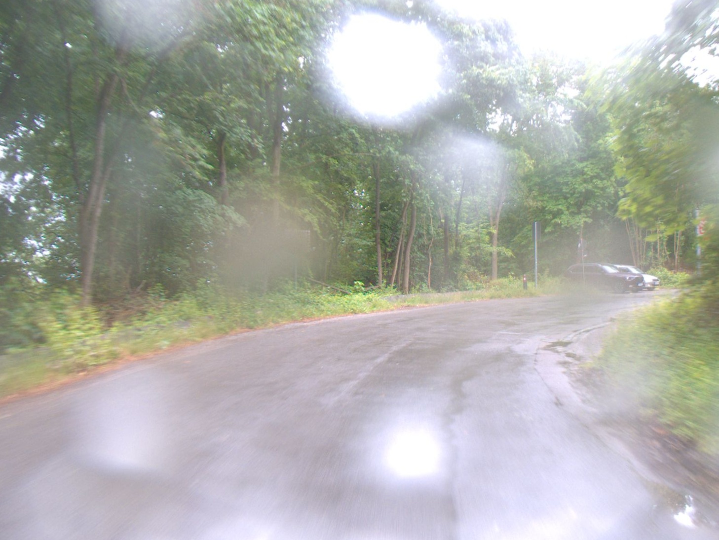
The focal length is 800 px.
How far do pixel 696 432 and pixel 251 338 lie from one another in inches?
411

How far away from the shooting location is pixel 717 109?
11.4 metres

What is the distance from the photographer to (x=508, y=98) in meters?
36.0

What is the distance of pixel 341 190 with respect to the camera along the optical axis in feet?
165

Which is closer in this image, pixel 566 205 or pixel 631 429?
pixel 631 429

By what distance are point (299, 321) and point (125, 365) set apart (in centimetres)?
857

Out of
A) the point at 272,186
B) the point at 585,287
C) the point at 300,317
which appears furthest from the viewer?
the point at 585,287

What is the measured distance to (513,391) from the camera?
995 cm

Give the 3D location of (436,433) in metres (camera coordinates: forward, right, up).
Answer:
(7.35, 0.71, -1.44)

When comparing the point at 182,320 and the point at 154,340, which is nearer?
the point at 154,340

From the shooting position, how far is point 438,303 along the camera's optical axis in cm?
3034

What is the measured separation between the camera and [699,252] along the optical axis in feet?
34.6

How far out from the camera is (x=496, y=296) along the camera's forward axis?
35.0 meters

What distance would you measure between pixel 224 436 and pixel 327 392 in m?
2.69

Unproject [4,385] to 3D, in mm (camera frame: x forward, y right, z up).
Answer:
(9070, -3913, -1210)

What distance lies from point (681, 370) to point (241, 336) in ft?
31.6

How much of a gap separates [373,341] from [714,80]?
8105 millimetres

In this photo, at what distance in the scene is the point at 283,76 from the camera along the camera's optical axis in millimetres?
19868

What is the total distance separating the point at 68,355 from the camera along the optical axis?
10.4 meters

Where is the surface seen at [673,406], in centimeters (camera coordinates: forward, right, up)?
(765, 308, -128)

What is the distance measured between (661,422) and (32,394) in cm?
672

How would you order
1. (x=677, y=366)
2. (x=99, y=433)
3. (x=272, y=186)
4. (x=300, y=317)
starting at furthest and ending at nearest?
(x=272, y=186) > (x=300, y=317) > (x=677, y=366) > (x=99, y=433)

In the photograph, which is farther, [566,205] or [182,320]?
[566,205]
